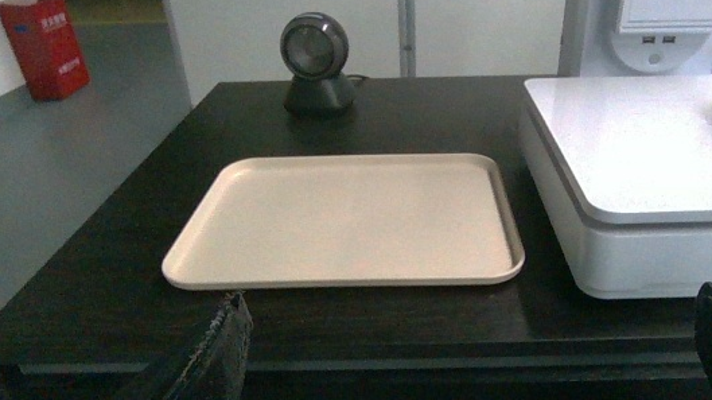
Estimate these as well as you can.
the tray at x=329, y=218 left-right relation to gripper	Left.
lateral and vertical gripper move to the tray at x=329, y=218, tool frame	Left: 10 centimetres and down: 22 centimetres.
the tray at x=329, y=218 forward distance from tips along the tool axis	37 centimetres.
